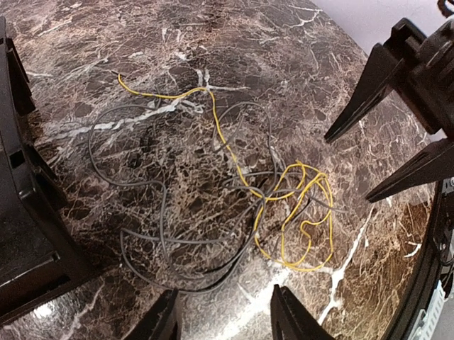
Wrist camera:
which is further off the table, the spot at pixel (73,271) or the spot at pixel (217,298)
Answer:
The spot at pixel (73,271).
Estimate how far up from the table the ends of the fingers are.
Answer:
2.9in.
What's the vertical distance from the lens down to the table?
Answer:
6.8in.
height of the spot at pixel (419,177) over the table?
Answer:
4.2in.
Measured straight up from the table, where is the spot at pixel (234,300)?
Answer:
0.0in.
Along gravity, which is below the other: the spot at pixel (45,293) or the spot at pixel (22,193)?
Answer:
The spot at pixel (45,293).
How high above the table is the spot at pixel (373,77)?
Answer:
4.5in.
